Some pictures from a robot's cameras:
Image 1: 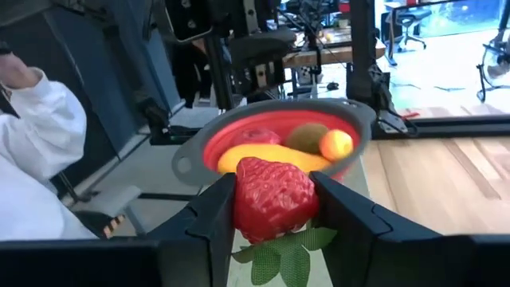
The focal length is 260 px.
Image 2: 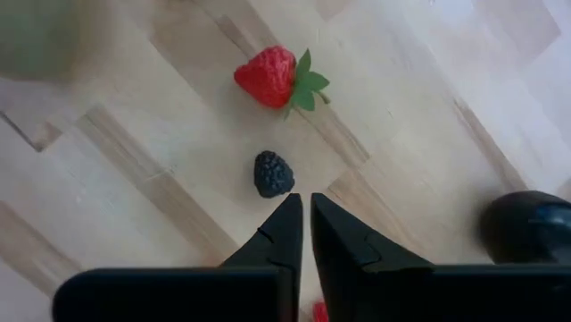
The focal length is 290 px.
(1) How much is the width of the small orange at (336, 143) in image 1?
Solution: Around 0.030 m across.
